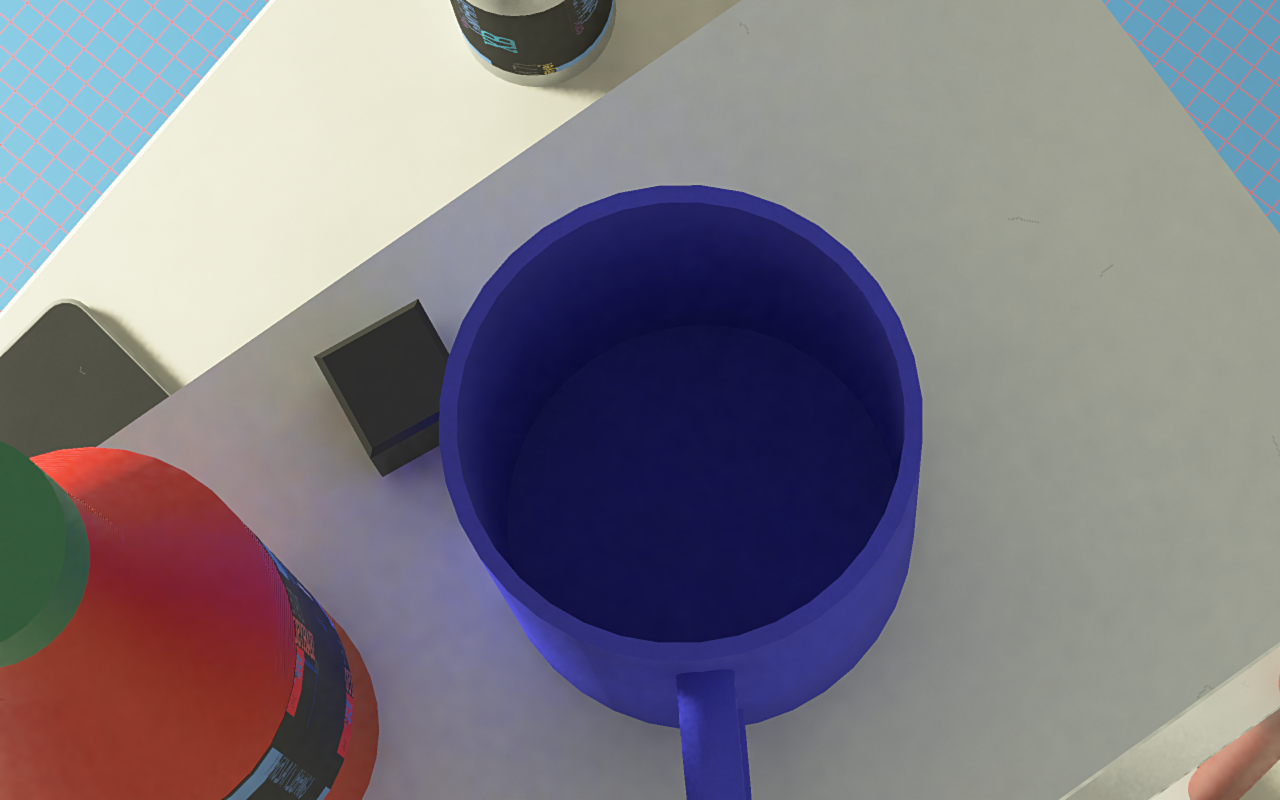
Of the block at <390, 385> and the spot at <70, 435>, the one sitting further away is the spot at <70, 435>.
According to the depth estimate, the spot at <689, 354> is 0.8m from the camera.
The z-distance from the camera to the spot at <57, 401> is 1.4m.
